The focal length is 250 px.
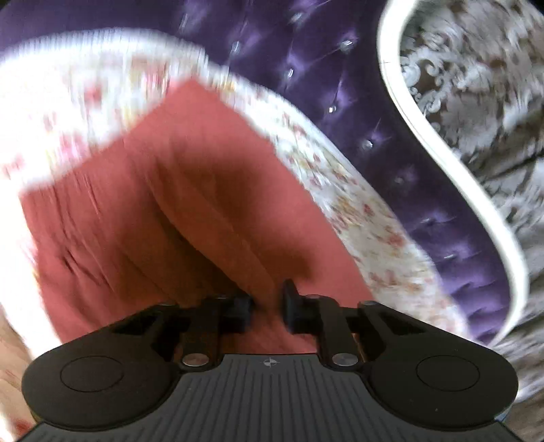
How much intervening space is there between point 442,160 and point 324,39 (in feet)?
1.070

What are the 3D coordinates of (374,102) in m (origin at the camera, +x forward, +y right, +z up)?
(0.400, 0.196, 0.229)

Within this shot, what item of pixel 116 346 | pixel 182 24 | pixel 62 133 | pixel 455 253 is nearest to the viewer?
pixel 116 346

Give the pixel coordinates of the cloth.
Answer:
(163, 211)

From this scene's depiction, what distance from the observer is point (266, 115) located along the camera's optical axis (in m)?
0.349

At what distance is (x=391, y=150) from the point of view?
42.7 cm

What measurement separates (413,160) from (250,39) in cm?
38.3

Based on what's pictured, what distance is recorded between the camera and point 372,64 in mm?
372

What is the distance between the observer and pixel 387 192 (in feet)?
1.504

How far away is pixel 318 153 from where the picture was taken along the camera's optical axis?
0.376 m

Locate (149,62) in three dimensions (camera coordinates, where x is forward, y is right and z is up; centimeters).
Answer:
(24.1, -15.0, 20.4)

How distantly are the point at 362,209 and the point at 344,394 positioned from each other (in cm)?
35.2

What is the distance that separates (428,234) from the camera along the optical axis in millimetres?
445

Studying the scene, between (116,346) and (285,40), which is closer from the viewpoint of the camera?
(116,346)

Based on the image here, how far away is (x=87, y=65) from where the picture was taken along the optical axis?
0.179m

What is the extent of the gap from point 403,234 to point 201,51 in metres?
0.491

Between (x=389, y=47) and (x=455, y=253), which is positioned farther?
(x=455, y=253)

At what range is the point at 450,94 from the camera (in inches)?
15.75
